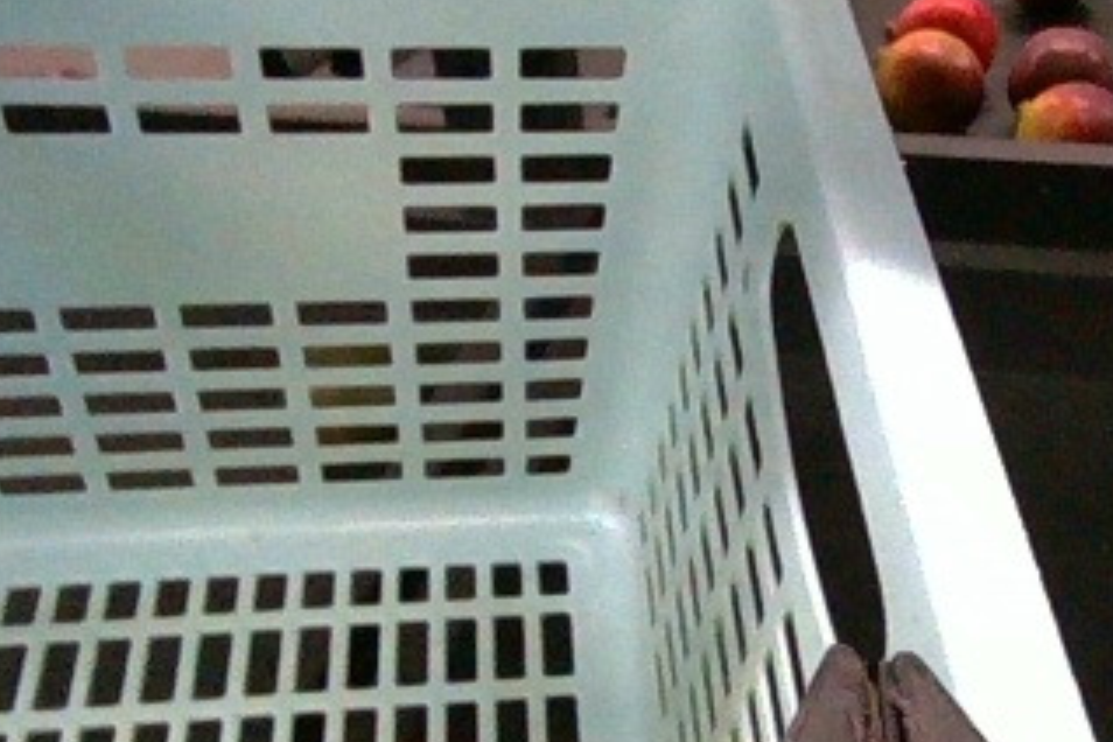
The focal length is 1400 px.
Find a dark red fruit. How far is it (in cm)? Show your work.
Position in the image: (1062, 54)
Endpoints: (1008, 72), (1112, 54)
Apparent span = sqrt((1112 - 1008)**2 + (72 - 54)**2) = 106 px
Actual span ~ 7.2 cm
Depth = focal length * actual span / apparent span = 1400 * 7.2 / 106 = 95.1 cm
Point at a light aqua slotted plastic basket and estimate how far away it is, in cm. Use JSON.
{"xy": [208, 372], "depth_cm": 37.2}
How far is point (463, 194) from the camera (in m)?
0.35
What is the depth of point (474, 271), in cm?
36.8
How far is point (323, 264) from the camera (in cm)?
35.4
